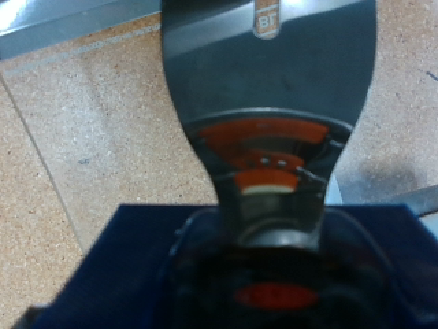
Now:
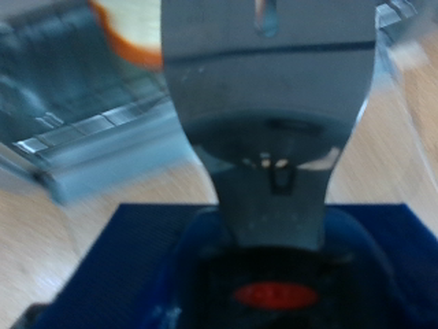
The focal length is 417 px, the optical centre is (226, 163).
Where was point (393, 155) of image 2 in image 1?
out of view
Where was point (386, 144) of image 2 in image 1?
out of view
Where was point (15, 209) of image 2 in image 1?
out of view
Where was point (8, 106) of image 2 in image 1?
out of view
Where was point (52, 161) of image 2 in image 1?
out of view
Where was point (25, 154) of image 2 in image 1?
out of view
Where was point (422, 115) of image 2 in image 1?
out of view
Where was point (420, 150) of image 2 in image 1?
out of view
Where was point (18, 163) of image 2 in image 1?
out of view
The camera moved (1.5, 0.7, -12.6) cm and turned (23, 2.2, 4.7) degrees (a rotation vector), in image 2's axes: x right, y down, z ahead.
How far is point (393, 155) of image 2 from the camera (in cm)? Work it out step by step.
In image 1: out of view, so can't triangulate
Depth ≈ 40.3 cm
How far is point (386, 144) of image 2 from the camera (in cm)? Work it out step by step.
In image 1: out of view, so can't triangulate
Depth ≈ 40.4 cm
